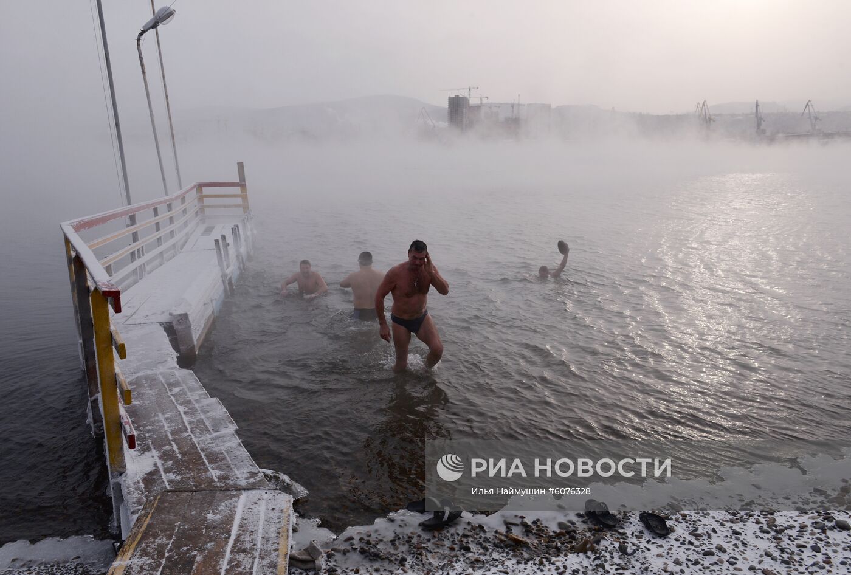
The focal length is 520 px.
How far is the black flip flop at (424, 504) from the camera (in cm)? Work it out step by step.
Opposite edges: (405, 508), (440, 504)
Real size ≈ 27.9 cm
Size in pixels = √((440 - 405)² + (508 - 504)²) = 35 px
Depth = focal length × real size / size in pixels = 520 × 27.9 / 35 = 414.5 cm
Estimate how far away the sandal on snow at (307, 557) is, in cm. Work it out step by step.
Opposite edges: (288, 555), (322, 555)
Real size ≈ 20.5 cm
Size in pixels = 322 - 288 = 34 px
Depth = focal length × real size / size in pixels = 520 × 20.5 / 34 = 313.5 cm
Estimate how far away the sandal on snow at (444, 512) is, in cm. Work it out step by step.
Opposite edges: (425, 511), (461, 511)
Real size ≈ 26.0 cm
Size in pixels = 461 - 425 = 36 px
Depth = focal length × real size / size in pixels = 520 × 26.0 / 36 = 375.6 cm
